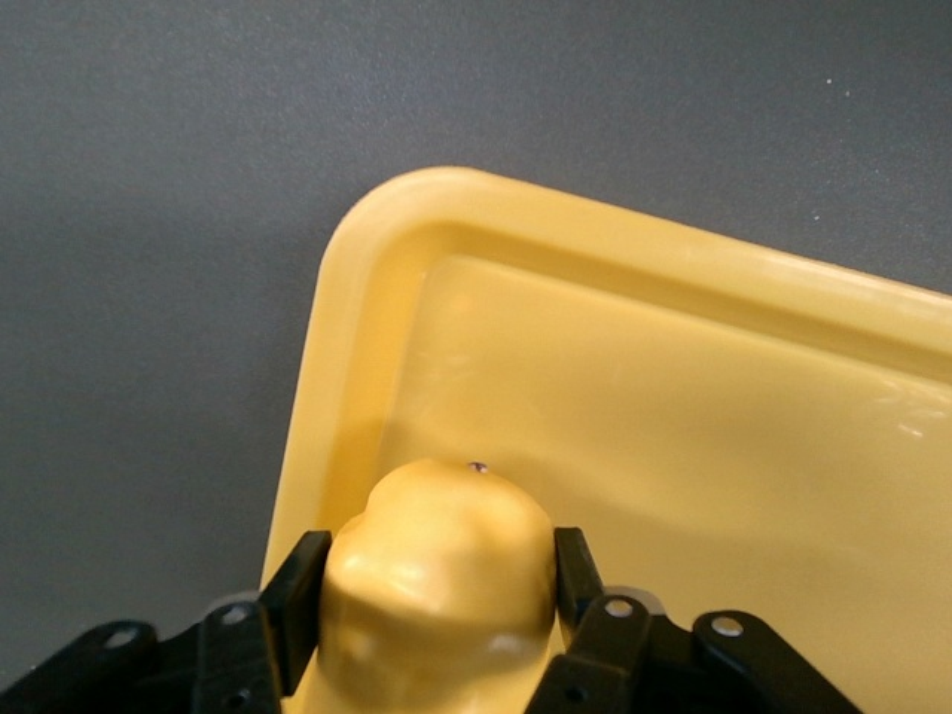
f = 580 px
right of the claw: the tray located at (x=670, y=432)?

Yes

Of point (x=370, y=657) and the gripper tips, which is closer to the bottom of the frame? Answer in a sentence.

Point (x=370, y=657) is closer to the bottom edge than the gripper tips.

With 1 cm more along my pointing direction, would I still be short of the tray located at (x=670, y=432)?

Yes

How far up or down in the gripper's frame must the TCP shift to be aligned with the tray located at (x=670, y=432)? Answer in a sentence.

The gripper's vertical error to the tray located at (x=670, y=432), expressed in its own frame, is 38 mm up.

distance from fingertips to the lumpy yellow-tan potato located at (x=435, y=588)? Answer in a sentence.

Distance from the claw tips to the lumpy yellow-tan potato located at (x=435, y=588) is estimated at 41 mm.

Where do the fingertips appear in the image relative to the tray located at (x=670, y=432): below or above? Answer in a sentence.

In the image, the fingertips are below the tray located at (x=670, y=432).

